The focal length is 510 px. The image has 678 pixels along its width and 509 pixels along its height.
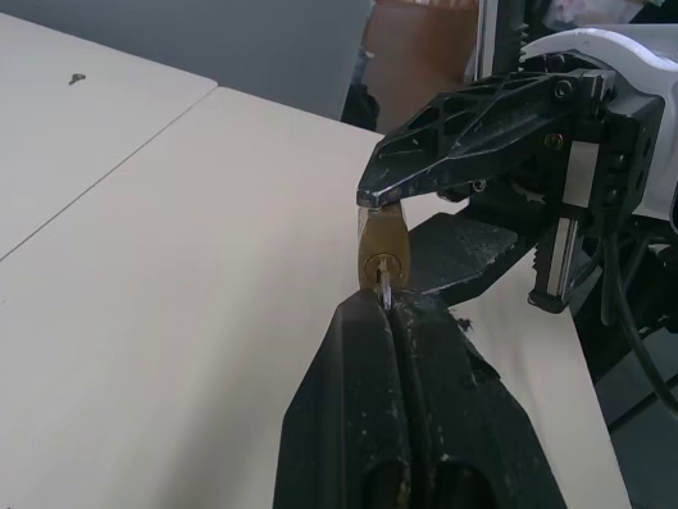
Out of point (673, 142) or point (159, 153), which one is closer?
point (673, 142)

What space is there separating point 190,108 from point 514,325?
1.236 feet

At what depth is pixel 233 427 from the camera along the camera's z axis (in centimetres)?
24.1

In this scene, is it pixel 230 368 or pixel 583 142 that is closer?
pixel 583 142

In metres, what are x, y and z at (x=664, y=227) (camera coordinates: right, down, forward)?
(0.121, -0.010, 0.184)

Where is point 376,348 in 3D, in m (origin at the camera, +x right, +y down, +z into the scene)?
(0.005, 0.013, 0.071)

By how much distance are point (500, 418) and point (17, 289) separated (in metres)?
0.288

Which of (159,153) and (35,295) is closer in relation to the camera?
(35,295)

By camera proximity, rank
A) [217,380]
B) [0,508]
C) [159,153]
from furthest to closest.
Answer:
[159,153], [217,380], [0,508]

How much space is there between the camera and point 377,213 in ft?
0.342

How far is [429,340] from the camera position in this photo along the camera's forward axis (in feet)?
0.237

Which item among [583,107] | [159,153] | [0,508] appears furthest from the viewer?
[159,153]

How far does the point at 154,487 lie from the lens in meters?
0.210

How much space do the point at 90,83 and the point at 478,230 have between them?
475 mm

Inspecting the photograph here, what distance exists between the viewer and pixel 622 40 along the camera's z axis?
0.147 meters

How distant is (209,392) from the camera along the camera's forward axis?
0.253 metres

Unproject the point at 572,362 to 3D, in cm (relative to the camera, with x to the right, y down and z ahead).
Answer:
(16.2, 7.5, 34.4)

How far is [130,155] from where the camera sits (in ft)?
1.360

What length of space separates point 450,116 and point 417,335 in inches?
2.88

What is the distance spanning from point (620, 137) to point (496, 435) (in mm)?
107

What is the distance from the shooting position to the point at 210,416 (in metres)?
0.243

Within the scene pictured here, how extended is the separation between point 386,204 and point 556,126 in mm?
63

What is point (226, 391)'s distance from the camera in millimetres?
256
